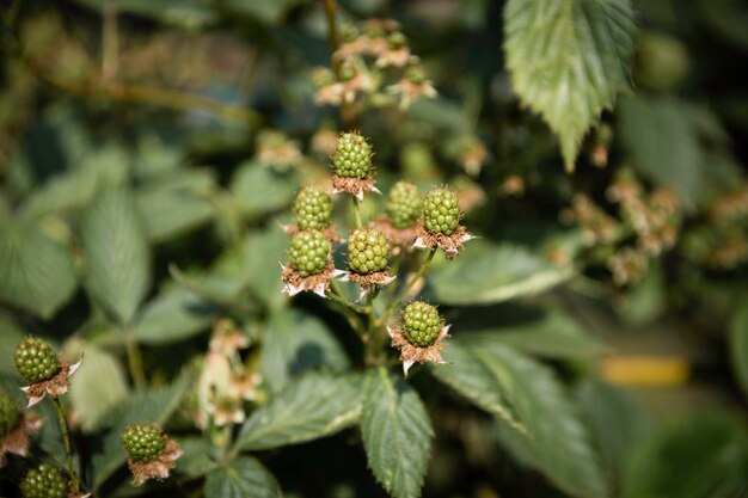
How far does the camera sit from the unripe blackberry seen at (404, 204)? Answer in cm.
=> About 29.3 centimeters.
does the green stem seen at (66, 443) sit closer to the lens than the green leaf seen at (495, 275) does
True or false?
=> True.
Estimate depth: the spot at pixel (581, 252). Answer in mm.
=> About 389 millimeters.
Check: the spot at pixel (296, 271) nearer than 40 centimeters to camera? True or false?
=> True.
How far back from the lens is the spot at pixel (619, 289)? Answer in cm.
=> About 39.4 centimeters.
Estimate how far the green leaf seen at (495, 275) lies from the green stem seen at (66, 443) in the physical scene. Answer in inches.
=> About 6.4 inches.
